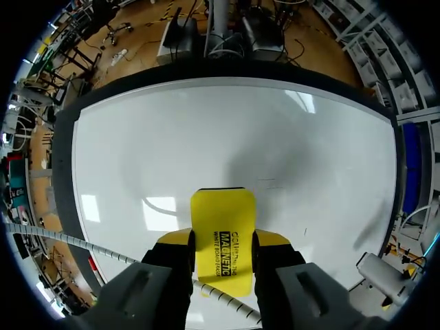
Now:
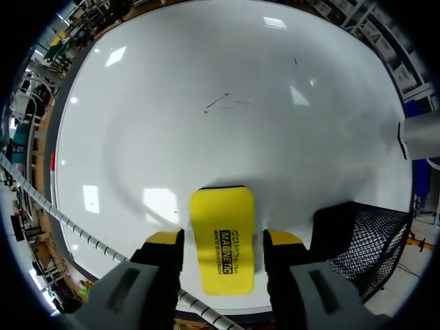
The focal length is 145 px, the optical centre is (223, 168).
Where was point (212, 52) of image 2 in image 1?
hidden
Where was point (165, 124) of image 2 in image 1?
hidden
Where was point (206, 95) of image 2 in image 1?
hidden
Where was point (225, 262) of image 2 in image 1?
moved
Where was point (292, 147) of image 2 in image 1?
hidden
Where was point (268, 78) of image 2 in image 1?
hidden
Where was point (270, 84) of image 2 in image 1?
hidden
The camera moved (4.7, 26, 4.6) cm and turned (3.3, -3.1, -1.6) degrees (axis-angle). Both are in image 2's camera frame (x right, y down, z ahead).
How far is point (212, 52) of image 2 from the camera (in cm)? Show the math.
In image 1: hidden, so can't triangulate
Estimated depth ≈ 13.9 cm
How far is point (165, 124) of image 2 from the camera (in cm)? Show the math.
In image 1: hidden, so can't triangulate
Estimated depth ≈ 13.7 cm
